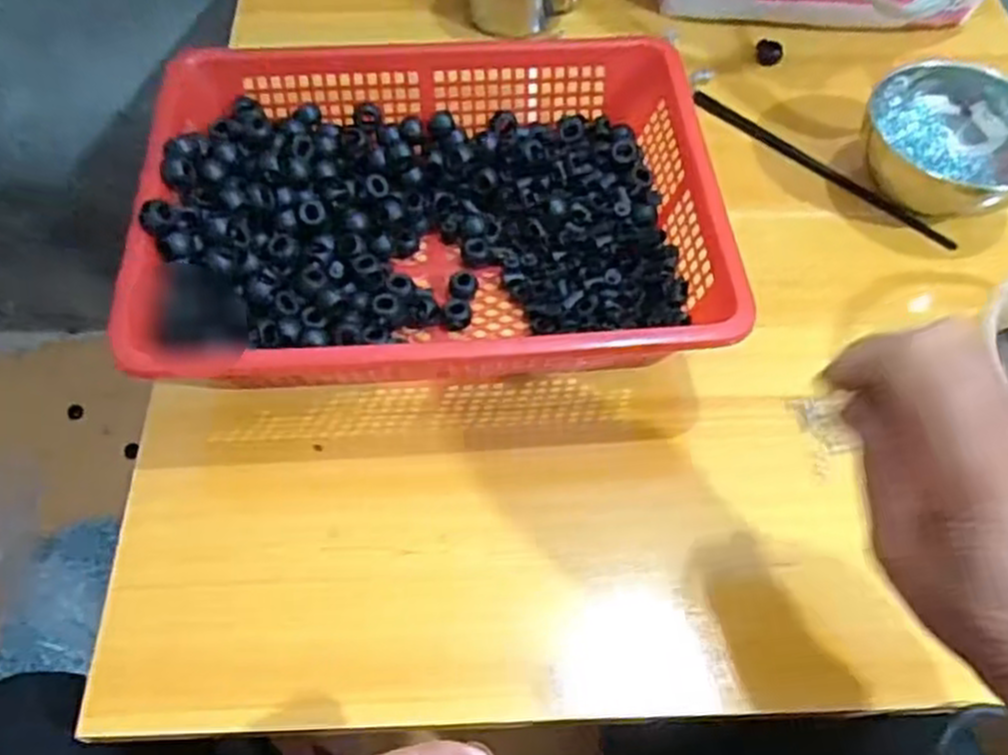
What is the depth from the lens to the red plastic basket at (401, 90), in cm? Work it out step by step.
Edges: (109, 307), (750, 287)
Physical size parallel to the image plane: about 36.1 cm
Size in pixels = sqrt((750 - 109)^2 + (307 - 287)^2) = 641 px
Focal length: about 790 px
Depth = focal length * physical size / size in pixels = 790 * 36.1 / 641 = 44.5 cm
